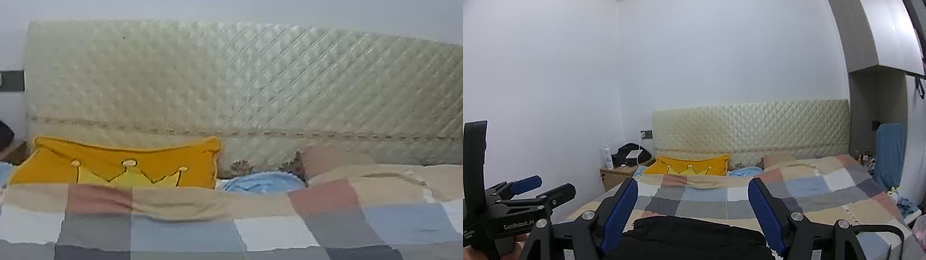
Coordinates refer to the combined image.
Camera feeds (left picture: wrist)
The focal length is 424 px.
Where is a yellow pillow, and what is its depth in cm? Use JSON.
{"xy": [121, 163], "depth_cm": 126.9}
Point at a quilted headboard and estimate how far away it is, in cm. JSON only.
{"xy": [259, 91], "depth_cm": 138.1}
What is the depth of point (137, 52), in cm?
137.0
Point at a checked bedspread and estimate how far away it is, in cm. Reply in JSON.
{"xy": [266, 250], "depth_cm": 94.8}
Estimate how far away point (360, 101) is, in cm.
135.4
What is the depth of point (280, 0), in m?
1.380
